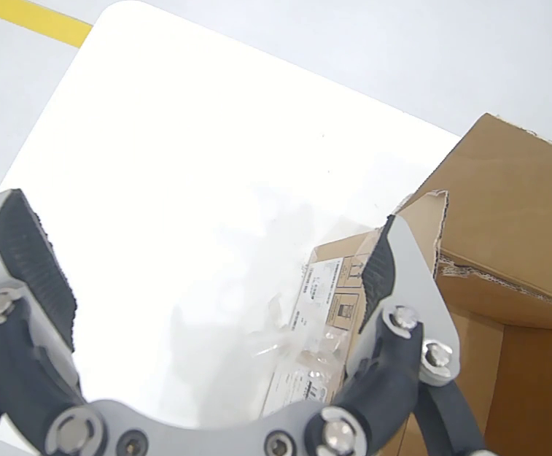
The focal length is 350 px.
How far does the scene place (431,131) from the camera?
0.570m

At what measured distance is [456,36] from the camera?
1.484 m

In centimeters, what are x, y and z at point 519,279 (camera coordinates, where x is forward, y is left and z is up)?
(36.1, -22.4, -4.7)

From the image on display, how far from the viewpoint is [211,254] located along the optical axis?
0.443m

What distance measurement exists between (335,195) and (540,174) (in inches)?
9.87

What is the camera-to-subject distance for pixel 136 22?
0.461 meters

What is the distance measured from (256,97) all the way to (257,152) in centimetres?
8.4

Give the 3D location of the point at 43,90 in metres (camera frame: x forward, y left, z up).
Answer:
(0.972, 0.741, 0.440)

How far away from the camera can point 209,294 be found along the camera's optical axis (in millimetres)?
435

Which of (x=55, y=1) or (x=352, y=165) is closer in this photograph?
(x=352, y=165)

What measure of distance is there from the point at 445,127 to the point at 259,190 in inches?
45.85

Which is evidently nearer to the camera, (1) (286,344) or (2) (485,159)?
(2) (485,159)

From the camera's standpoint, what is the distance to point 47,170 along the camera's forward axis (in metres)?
0.395

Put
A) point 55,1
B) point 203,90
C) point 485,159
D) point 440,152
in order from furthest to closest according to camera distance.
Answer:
1. point 55,1
2. point 440,152
3. point 203,90
4. point 485,159

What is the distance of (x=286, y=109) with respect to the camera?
1.665 ft

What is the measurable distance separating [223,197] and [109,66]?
246mm

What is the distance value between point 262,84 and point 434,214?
0.362 metres

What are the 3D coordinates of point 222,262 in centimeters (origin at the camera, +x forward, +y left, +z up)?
(44.6, 6.8, -4.4)

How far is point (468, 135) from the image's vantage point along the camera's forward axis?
269 millimetres

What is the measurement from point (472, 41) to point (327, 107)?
1.359 meters

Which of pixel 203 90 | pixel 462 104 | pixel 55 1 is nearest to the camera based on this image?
pixel 203 90

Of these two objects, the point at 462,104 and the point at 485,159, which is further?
the point at 462,104

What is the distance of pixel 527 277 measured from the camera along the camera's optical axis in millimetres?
358
